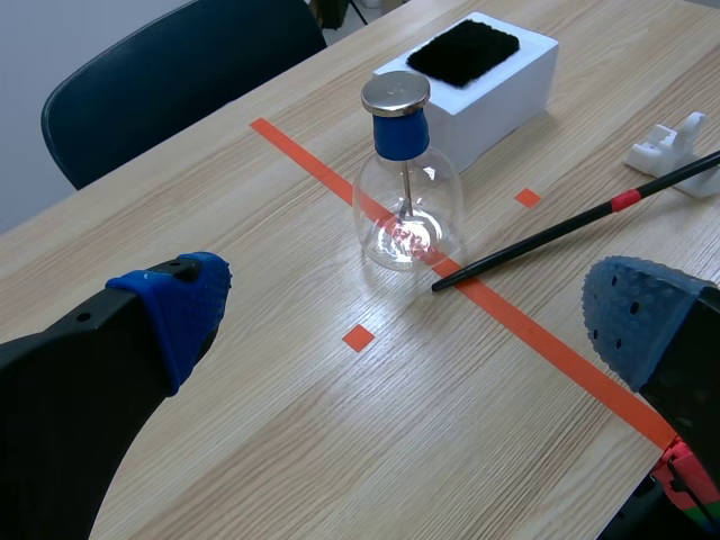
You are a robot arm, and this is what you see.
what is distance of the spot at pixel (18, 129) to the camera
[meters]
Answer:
It's about 1.110 meters away.
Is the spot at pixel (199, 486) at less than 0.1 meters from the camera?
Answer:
No.
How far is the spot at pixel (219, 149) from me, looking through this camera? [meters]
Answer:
About 0.540 meters from the camera.
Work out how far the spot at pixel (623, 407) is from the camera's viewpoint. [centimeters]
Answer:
31.1 centimeters from the camera.
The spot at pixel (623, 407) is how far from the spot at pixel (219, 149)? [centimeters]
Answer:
49.6 centimeters
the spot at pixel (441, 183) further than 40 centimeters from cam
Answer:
No.
